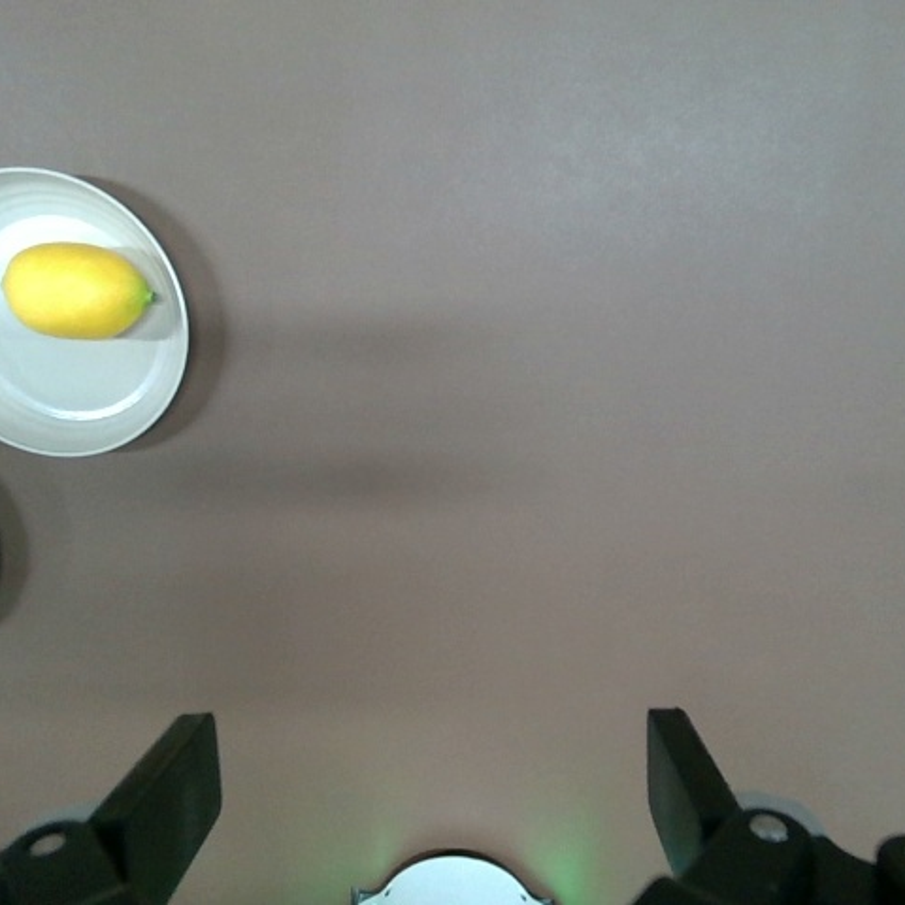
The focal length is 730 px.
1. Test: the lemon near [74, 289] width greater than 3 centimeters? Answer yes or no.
yes
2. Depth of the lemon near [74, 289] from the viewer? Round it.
46 centimeters or so.
